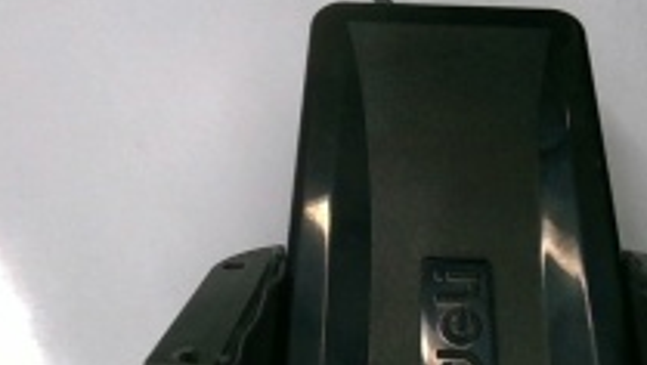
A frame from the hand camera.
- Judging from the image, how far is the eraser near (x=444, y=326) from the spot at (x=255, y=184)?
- Around 2.9 inches, point to point.
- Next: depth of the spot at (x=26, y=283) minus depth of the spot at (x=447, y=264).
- Something like 2.3 inches.
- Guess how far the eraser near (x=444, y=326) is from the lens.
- Around 3.0 inches.
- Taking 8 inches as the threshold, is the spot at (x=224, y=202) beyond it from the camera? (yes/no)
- no
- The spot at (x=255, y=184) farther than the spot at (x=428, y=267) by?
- Estimated 2.5 inches.
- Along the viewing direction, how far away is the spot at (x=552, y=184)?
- It's about 3.4 inches away.
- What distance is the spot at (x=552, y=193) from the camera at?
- Estimated at 3.3 inches.
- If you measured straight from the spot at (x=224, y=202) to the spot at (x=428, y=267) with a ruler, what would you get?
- The distance is about 2.8 inches.
